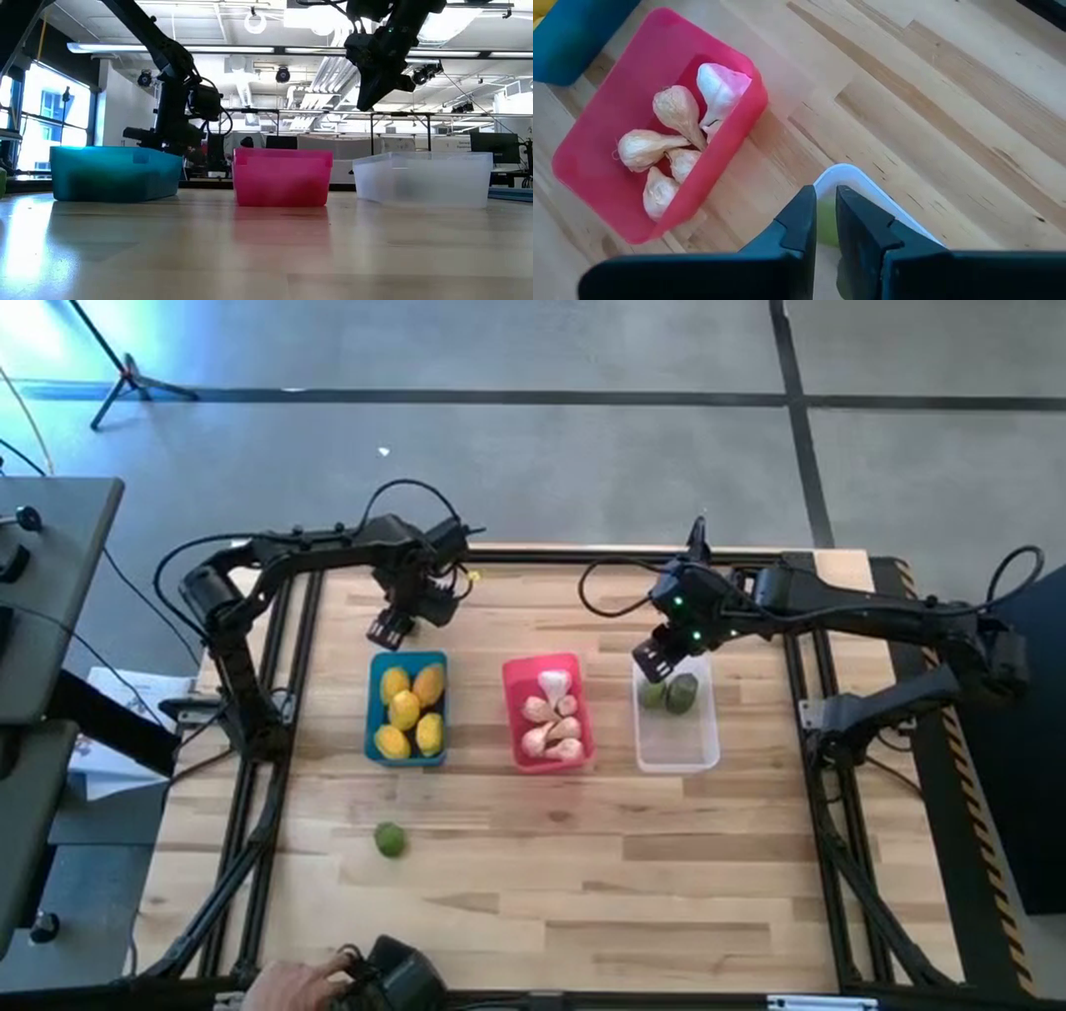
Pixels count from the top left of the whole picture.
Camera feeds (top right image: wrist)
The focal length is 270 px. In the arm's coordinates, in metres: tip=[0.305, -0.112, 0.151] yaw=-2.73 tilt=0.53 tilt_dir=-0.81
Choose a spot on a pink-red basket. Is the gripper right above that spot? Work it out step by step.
Pink-red basket: pixel (591, 159)
Spot straight below the gripper: (848, 191)
Error right in the image: about -0.250 m
Error up in the image: about 0.032 m
Image right, in the arm's axes = (cos(yaw), sin(yaw)) = (cos(-2.73), sin(-2.73)) = (-0.916, -0.400)
Image up, in the arm's axes = (-sin(yaw), cos(yaw)) = (0.400, -0.916)
Move = error right * image right + error up * image up = -0.250 * (-0.916, -0.400) + 0.032 * (0.400, -0.916) = (0.242, 0.071) m
New position = tip + move = (0.305, -0.112) + (0.242, 0.071) = (0.547, -0.041) m
Distance to move = sqrt(0.242^2 + 0.071^2) = 0.252 m
Lined up (within 0.02 m)? 0.252 >= 0.02, so no
